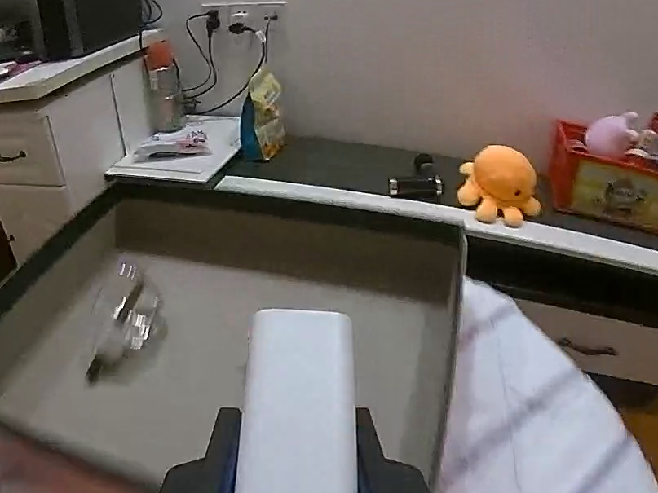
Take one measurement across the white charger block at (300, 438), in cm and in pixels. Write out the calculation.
Actual size: about 2.3 cm
Edges: (240, 438), (355, 438)
Size in the image = 355 - 240 = 115 px
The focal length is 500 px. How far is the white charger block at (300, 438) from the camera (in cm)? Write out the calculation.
Distance from the camera = focal length * actual size / size in the image = 500 * 2.3 / 115 = 10.0 cm
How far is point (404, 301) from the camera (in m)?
0.347
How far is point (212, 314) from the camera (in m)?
0.341
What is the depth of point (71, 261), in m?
0.352
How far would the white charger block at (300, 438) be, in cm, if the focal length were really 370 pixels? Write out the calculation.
Distance from the camera = focal length * actual size / size in the image = 370 * 2.3 / 115 = 7.4 cm
